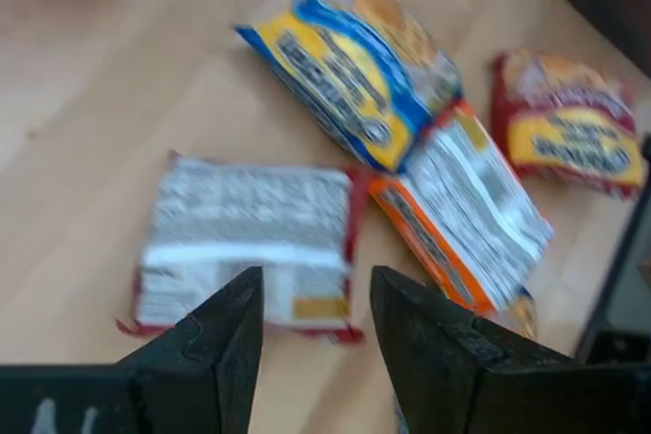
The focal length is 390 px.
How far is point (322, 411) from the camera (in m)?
0.25
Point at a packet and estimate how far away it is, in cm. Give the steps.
Location: (563, 118)
Opposite edges: (492, 104), (635, 137)
Span in pixels = sqrt((635 - 492)^2 + (137 - 104)^2) = 147 px
True span ≈ 12.3 cm
Distance = focal length * true span / span in pixels = 390 * 12.3 / 147 = 32.6 cm
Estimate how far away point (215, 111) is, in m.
0.26
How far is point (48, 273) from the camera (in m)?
0.21
